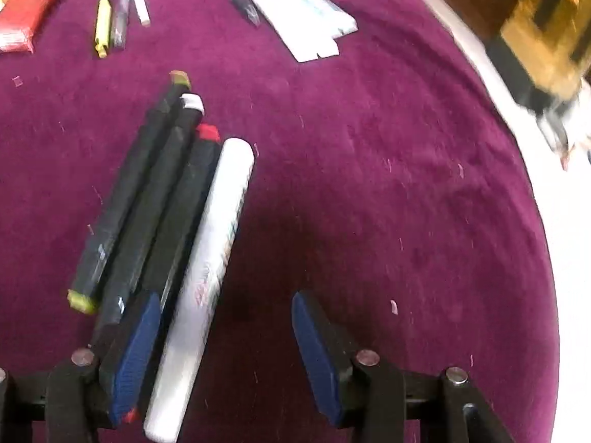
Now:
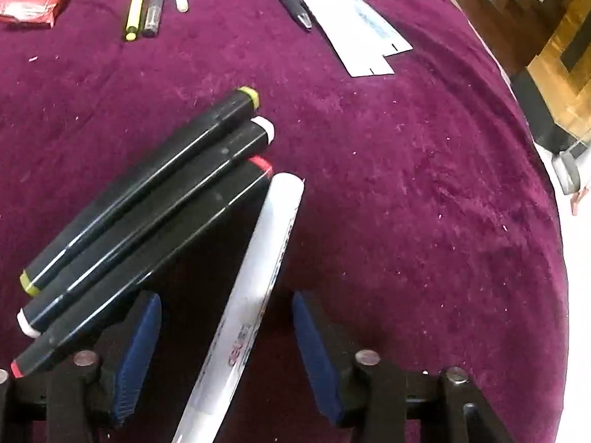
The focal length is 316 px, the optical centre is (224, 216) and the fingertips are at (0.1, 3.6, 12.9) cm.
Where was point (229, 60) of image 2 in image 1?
[188, 61]
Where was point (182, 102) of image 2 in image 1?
[151, 103]
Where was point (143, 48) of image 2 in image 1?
[113, 60]
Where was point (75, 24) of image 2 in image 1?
[53, 47]
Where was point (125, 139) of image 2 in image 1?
[106, 142]
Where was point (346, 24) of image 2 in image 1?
[291, 12]
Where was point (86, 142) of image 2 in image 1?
[73, 149]
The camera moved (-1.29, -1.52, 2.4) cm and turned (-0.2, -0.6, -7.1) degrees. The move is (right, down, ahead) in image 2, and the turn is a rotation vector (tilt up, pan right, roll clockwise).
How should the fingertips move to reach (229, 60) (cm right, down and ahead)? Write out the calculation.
In image 1: (188, 61)
Lens distortion: too large to triangulate
Depth by eye: about 18.5 cm
Right of the camera: about 0.3 cm
Down from the camera: about -10.0 cm
From the fingertips = (right, down, depth) - fingertips = (0.3, -10.0, 18.5) - (0.1, 3.6, 12.9) = (0.2, -13.6, 5.6) cm
Between the fingers? no
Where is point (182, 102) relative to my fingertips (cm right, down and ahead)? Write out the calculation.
In image 1: (151, 103)
Lens distortion: too large to triangulate
Depth by eye: about 17.1 cm
Right of the camera: about -2.4 cm
Down from the camera: about -6.5 cm
From the fingertips = (right, down, depth) - fingertips = (-2.4, -6.5, 17.1) - (0.1, 3.6, 12.9) = (-2.5, -10.1, 4.2) cm
Between the fingers? no
